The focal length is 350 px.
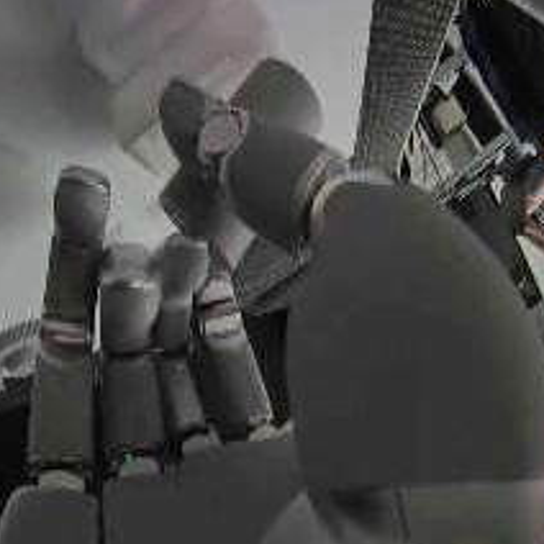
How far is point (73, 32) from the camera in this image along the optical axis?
0.288 ft

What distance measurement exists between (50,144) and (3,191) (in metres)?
0.028

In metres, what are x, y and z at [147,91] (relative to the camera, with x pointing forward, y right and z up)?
(0.118, -0.047, 0.054)

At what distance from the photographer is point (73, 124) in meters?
0.117

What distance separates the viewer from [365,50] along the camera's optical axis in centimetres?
18.9

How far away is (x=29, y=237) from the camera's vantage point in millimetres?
152

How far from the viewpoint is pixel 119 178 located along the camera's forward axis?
16.0 centimetres

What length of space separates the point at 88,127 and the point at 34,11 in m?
0.051

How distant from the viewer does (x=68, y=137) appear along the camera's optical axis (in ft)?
0.395

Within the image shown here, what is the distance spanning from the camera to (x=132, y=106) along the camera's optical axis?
0.119 meters

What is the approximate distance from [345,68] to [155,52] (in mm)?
131

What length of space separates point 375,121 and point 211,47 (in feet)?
0.805

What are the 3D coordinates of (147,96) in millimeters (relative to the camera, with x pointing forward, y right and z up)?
(118, -47, 52)

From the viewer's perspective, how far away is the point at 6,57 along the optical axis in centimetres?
7.9

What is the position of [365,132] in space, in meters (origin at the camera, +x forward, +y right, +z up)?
(0.330, 0.096, 0.113)

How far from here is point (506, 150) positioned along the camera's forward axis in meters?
1.193
